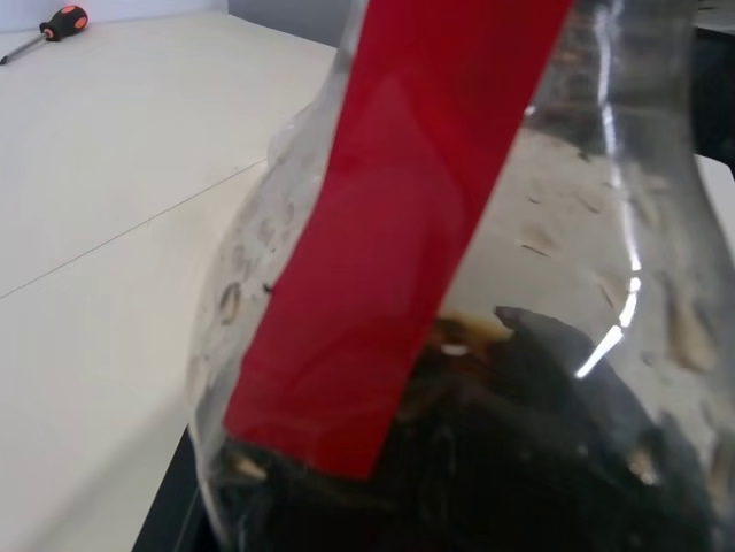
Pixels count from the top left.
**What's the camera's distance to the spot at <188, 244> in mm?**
299 mm.

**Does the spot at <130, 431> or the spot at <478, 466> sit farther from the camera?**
The spot at <130, 431>.

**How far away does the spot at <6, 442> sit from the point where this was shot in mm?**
186 mm.

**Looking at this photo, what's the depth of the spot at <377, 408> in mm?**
84 mm.

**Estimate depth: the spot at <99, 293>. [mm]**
254 mm.

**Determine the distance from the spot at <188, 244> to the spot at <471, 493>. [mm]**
270 mm.

